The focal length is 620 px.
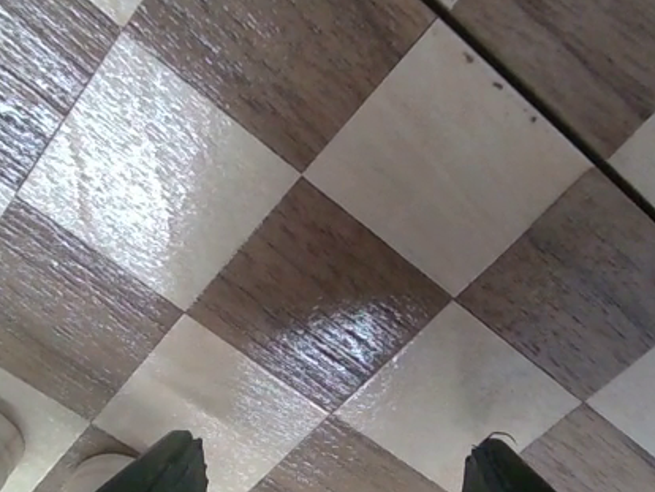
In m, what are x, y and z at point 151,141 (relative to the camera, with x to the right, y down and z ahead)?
(-0.025, -0.015, 0.088)

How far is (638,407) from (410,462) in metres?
0.040

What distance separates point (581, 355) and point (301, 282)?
0.155ft

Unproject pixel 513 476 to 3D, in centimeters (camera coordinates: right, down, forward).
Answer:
(2.3, 2.8, 7.5)

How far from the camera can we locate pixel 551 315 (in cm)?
9.7

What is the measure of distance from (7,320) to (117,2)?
55 mm

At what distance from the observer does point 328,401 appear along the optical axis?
106 mm

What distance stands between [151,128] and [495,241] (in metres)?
0.053

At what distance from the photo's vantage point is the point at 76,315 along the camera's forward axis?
0.330 ft

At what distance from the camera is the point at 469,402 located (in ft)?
0.344

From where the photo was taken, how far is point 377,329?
0.327 ft

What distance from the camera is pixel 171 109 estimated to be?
3.40 inches

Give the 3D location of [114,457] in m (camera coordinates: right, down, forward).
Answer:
(-0.038, 0.038, 0.111)

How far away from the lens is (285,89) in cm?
8.5

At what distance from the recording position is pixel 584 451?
108mm

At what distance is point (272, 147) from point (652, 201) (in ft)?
0.183

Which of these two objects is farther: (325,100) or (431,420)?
(431,420)

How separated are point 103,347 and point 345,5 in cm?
6.6

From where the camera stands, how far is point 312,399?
0.106 meters

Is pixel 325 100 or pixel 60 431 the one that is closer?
pixel 325 100

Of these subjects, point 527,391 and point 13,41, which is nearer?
point 13,41
